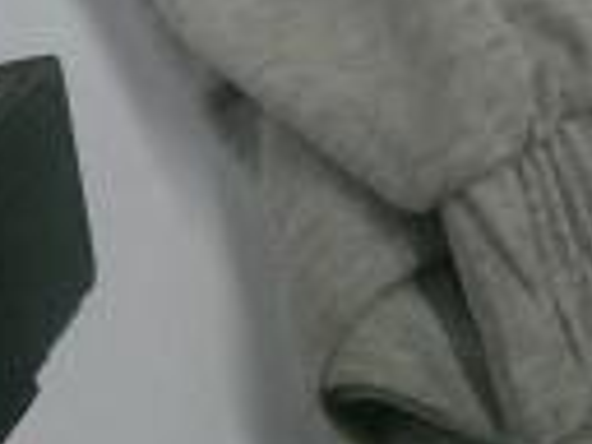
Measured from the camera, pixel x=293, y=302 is 0.154 metres away.
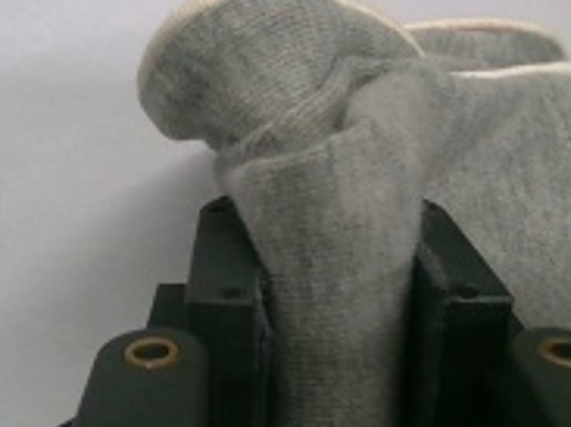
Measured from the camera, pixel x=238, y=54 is 0.090 metres away.
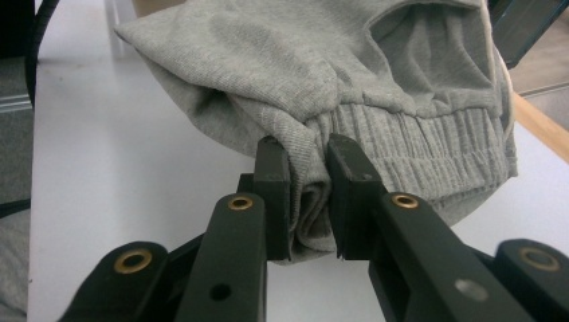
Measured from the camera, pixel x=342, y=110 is 0.117 metres away.
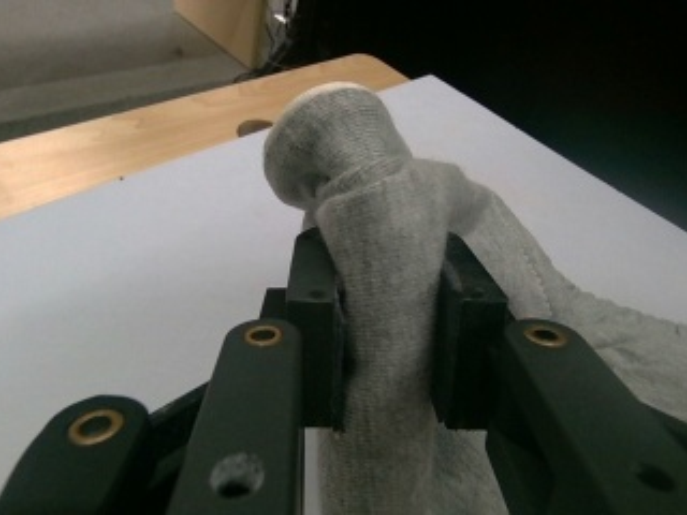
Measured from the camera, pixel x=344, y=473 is 0.093 metres away.
